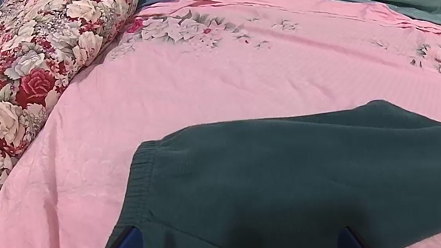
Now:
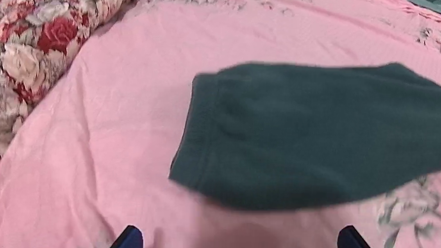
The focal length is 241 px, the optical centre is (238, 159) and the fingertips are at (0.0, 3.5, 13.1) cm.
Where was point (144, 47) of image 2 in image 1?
[114, 97]
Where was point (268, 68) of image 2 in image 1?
[215, 131]
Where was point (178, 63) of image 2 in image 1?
[139, 119]
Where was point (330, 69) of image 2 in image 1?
[292, 121]
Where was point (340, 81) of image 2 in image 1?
[300, 137]
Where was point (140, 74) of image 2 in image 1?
[104, 132]
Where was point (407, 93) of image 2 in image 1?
[388, 141]
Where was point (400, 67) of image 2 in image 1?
[384, 104]
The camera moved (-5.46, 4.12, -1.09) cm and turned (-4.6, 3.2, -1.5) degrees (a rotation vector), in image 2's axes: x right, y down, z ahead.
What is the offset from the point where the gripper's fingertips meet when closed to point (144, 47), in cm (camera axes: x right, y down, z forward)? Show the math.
Match in image 1: (114, 97)
Lens distortion: too large to triangulate
Estimated depth ≈ 27.9 cm
Right of the camera ≈ -12.5 cm
Down from the camera ≈ -15.0 cm
From the fingertips = (right, down, depth) - fingertips = (-12.5, -15.0, 27.9) - (0.0, 3.5, 13.1) = (-12.5, -18.5, 14.8) cm
Between the fingers? no
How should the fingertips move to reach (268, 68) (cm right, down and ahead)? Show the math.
Match in image 1: (215, 131)
Lens distortion: small
With the camera's turn undone = (215, 131) rotated by (4.6, -3.2, 1.5) degrees = (202, 110)
Parallax in x = 202 - 268 = -66 px
Pixels from centre = 202 - 238 = -36 px
Depth = (focal length * move right - pixels from centre * move ahead) / parallax = (241 * (-5.46) - (-36) * (-1.09)) / (-66) = (-1315.86 - 39.24) / (-66) = -1355.1 / (-66) = 20.5 cm
Right of the camera ≈ 2.7 cm
Down from the camera ≈ -8.2 cm
From the fingertips = (right, down, depth) - fingertips = (2.7, -8.2, 20.5) - (0.0, 3.5, 13.1) = (2.7, -11.7, 7.4) cm
Between the fingers? no
